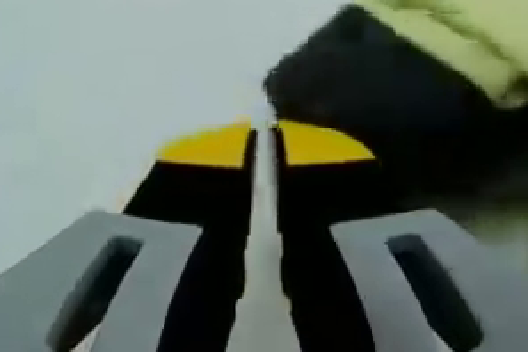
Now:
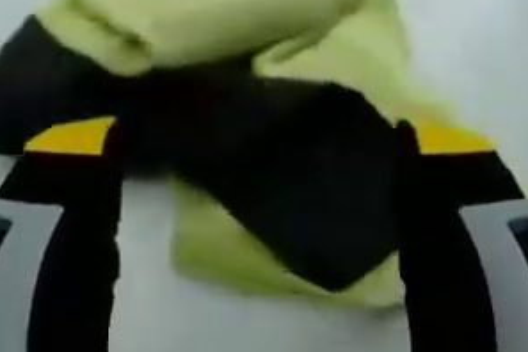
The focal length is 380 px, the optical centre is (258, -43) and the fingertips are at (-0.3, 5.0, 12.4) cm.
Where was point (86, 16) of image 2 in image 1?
[451, 27]
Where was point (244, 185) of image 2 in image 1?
out of view
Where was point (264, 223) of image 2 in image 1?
out of view
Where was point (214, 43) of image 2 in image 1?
out of view
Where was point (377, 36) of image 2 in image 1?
out of view
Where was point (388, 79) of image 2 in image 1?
out of view
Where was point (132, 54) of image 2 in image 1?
[515, 82]
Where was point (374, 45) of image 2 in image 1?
out of view
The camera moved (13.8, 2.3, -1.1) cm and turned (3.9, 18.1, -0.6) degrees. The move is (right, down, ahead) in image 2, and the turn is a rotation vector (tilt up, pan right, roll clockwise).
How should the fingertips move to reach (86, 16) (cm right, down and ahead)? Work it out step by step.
In image 1: (451, 27)
Lens distortion: too large to triangulate
Estimated depth ≈ 21.6 cm
Right of the camera ≈ -10.7 cm
Down from the camera ≈ 3.7 cm
From the fingertips = (right, down, depth) - fingertips = (-10.7, 3.7, 21.6) - (-0.3, 5.0, 12.4) = (-10.4, -1.3, 9.2) cm
Would the fingertips close on that exact spot? no
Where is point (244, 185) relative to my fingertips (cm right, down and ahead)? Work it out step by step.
In image 1: out of view, so can't triangulate
Estimated depth ≈ 15.9 cm
Right of the camera ≈ -0.7 cm
Down from the camera ≈ 11.0 cm
From the fingertips = (right, down, depth) - fingertips = (-0.7, 11.0, 15.9) - (-0.3, 5.0, 12.4) = (-0.4, 6.0, 3.5) cm
Would the fingertips close on that exact spot? no
